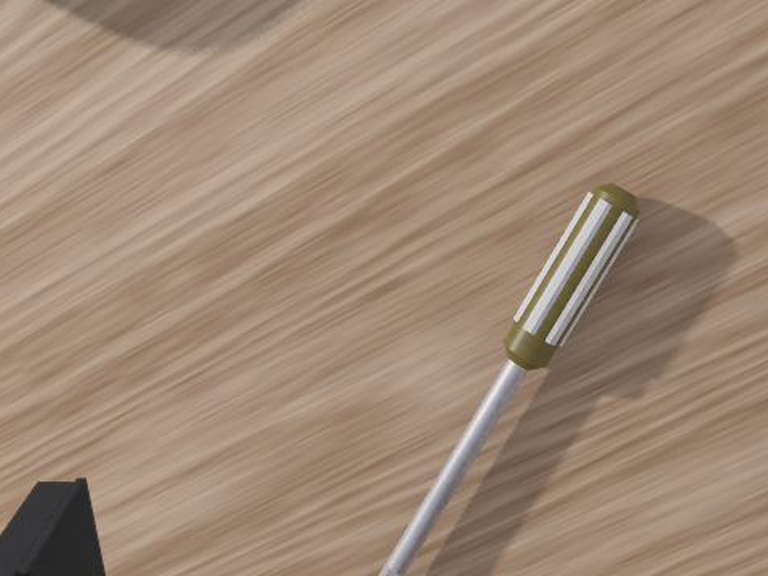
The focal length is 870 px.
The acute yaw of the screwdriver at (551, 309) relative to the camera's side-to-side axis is 61°.
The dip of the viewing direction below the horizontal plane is 76°.
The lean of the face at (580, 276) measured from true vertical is 82°.
